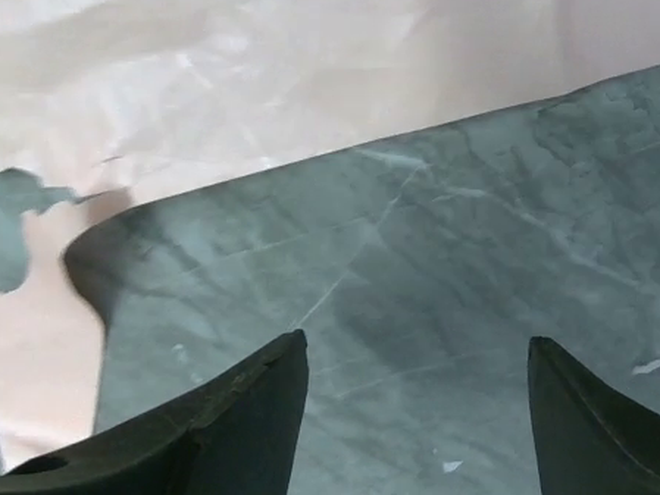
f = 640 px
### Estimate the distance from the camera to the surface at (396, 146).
14 cm, roughly.

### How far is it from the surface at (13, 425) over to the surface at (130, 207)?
Approximately 9 cm.

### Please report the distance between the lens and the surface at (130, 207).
The camera is 16 cm from the surface at (130, 207).

